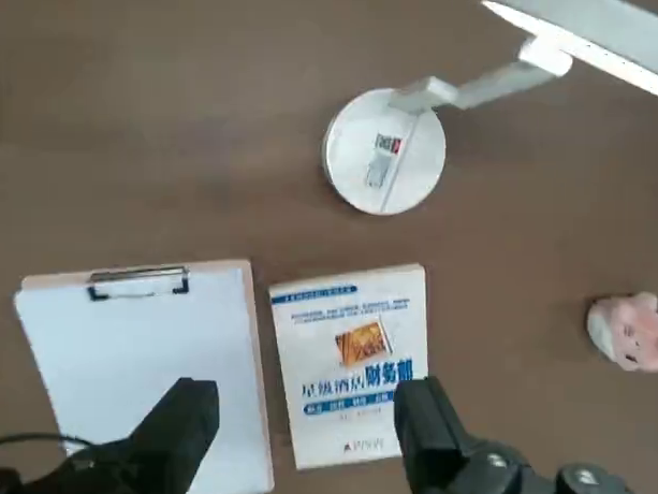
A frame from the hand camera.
What's the distance between the book at (352,369) and the point at (303,272)? 12.9 cm
Looking at this photo, what's the depth of the book at (352,369)? 47.4 cm
Work out which of the point at (381,476) and the point at (143,156) is closer to the camera. The point at (143,156)
camera to the point at (294,252) distance pls 44.2 cm
Report the depth value at the clipboard at (150,369). 44.5 cm
Camera-to-point at (303,272) range? 44.9 cm
The point at (496,252) or the point at (186,197): which one is farther away from the camera? The point at (496,252)
At what distance from the camera does the point at (466,146) appear? 44.0 cm
